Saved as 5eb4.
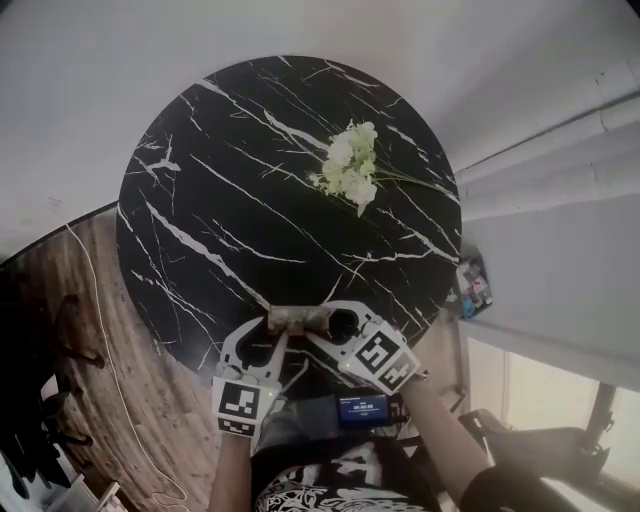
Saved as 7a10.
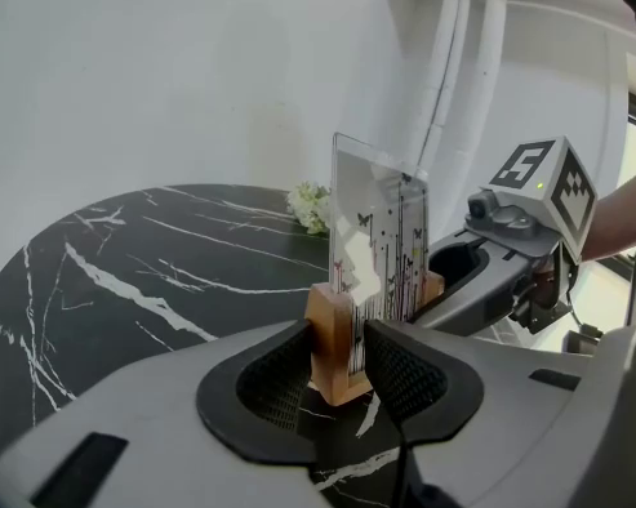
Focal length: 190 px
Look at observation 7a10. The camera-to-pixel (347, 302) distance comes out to 10.0 cm.
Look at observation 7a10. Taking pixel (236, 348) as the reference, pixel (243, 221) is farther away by 28.6 cm.
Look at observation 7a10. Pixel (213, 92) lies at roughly 38.3 cm from the camera.
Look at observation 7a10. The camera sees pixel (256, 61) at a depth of 38.9 cm.
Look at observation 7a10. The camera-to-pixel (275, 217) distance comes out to 40.5 cm.
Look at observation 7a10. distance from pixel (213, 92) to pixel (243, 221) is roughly 39.0 cm
